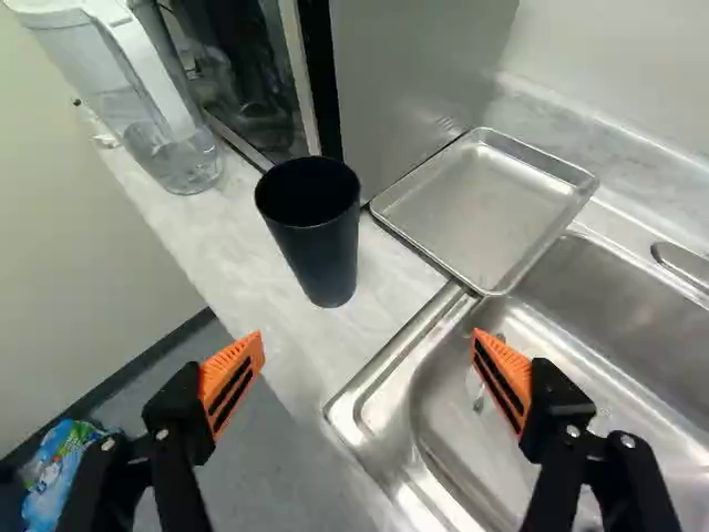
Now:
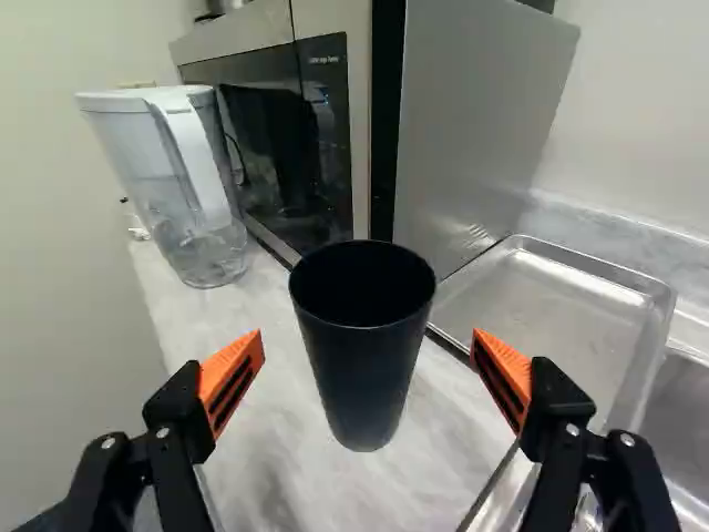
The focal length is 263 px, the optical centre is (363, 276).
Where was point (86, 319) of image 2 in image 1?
[83, 229]
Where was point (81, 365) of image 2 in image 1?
[93, 269]
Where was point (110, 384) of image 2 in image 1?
[124, 283]
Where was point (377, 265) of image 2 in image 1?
[323, 175]
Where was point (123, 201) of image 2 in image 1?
[77, 103]
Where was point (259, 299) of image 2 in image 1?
[238, 203]
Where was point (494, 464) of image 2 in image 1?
[415, 310]
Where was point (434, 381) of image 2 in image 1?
[383, 262]
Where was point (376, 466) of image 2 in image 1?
[338, 314]
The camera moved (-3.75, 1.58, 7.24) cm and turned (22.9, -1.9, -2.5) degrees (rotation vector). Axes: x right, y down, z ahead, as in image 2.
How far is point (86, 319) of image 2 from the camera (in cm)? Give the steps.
Same point in image 1: (83, 229)
Lens distortion: too large to triangulate
Depth by eye ≈ 63.9 cm
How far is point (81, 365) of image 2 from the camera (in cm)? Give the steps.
Same point in image 1: (93, 269)
Lens distortion: too large to triangulate
Depth by eye ≈ 67.7 cm
